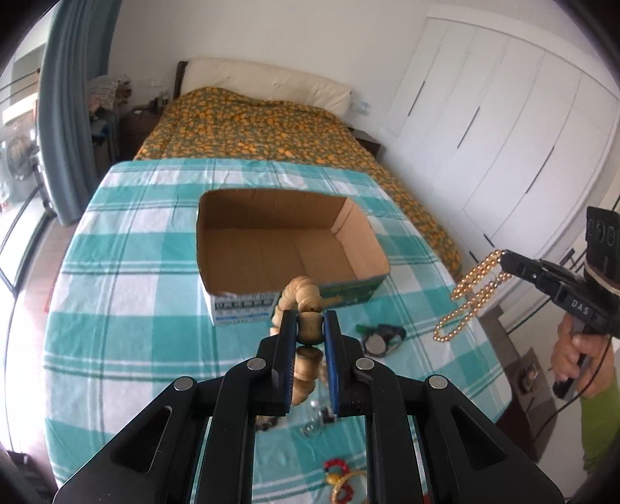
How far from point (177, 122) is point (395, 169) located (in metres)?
2.23

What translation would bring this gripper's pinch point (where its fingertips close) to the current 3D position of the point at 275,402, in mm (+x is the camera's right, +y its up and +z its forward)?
(-10, -10, -66)

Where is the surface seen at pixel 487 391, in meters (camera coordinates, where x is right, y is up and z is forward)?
(0.380, -0.284, 0.339)

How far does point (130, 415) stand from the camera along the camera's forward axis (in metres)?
0.18

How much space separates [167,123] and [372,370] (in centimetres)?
195.9

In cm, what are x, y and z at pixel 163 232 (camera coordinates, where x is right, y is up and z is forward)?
(-27.0, 4.7, 38.9)

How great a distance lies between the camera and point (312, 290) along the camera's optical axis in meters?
0.13

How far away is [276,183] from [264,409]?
1.948ft

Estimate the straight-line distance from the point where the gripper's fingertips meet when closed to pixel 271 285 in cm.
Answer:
25.8

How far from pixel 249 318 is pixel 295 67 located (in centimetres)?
238.6

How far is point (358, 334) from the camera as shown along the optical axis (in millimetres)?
369

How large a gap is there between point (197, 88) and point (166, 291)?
1990 mm

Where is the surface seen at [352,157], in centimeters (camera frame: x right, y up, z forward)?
(33.8, 76.1, 170.5)

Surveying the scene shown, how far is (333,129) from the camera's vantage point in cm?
198.9

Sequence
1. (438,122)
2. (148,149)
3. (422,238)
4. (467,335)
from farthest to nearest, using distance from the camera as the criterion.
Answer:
(438,122) > (148,149) > (422,238) > (467,335)

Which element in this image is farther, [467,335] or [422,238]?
[422,238]

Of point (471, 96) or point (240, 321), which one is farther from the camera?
point (471, 96)

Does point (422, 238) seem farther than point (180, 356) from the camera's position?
Yes

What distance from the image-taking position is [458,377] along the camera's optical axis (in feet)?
1.16

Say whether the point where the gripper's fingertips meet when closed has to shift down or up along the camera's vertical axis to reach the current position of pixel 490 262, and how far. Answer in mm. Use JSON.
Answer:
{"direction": "up", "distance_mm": 30}

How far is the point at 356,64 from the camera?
6.157 ft

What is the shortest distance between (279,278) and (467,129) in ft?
7.23

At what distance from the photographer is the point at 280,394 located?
6.7cm

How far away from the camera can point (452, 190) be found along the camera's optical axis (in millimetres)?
1833

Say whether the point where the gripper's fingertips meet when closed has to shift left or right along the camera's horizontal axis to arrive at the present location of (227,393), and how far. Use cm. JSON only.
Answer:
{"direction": "left", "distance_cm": 2.4}

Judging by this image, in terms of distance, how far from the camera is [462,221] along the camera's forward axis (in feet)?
5.81

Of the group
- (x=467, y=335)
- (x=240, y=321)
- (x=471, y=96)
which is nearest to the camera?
(x=240, y=321)
